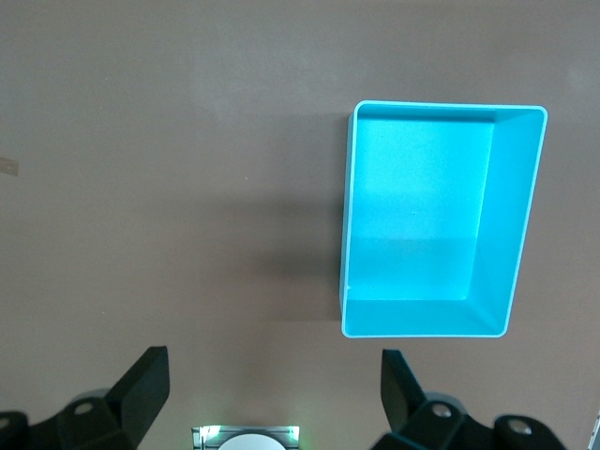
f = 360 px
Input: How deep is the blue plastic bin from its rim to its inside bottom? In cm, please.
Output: About 9.8 centimeters
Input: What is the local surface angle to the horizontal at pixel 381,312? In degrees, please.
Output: About 89 deg
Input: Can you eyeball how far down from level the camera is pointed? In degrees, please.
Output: About 75 deg
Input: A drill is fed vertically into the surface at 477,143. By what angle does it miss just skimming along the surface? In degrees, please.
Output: About 89 deg
